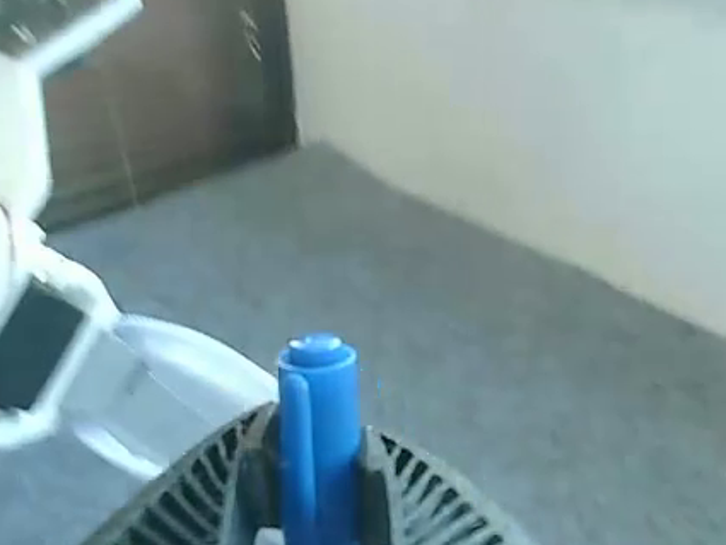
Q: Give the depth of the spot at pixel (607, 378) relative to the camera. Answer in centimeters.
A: 50.8 cm
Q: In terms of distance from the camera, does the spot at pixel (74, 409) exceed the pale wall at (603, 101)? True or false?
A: false
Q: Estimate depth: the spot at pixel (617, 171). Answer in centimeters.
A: 55.1 cm
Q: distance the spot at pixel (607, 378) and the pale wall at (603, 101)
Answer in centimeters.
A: 19.1 cm
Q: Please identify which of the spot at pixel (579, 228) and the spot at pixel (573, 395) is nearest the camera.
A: the spot at pixel (573, 395)
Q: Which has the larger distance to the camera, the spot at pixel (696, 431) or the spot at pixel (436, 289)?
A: the spot at pixel (436, 289)
